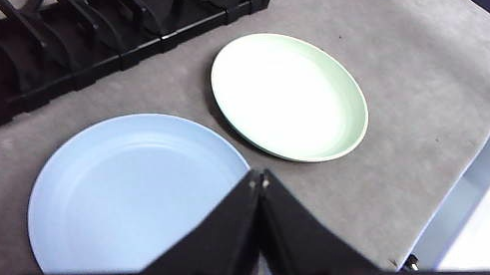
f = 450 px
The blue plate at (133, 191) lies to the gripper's left.
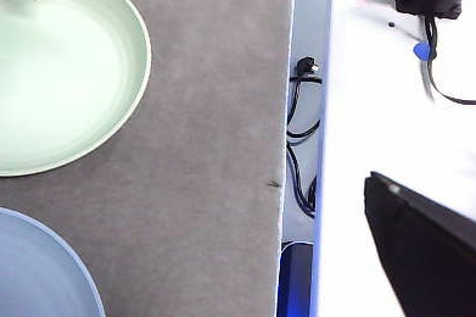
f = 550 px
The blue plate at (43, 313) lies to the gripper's left.
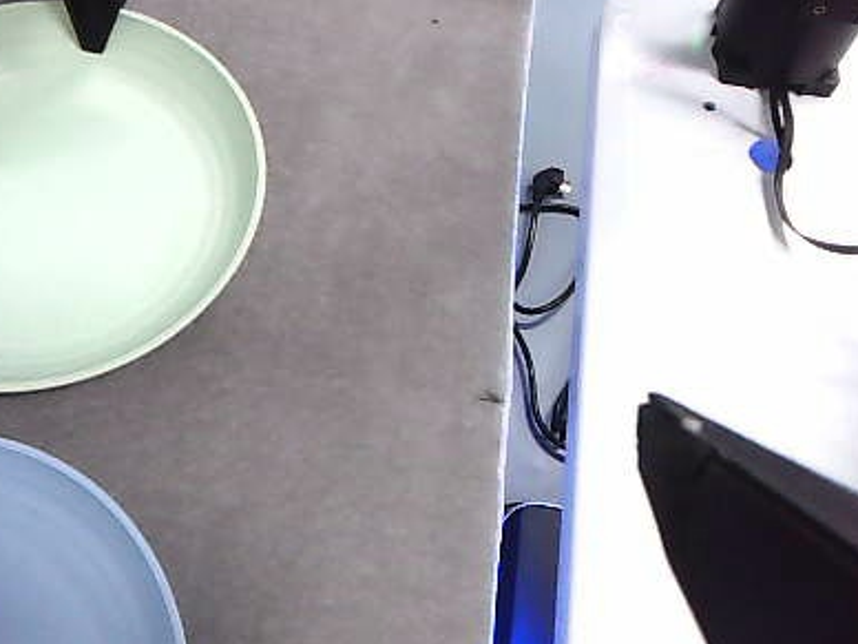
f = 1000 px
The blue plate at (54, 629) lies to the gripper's left.
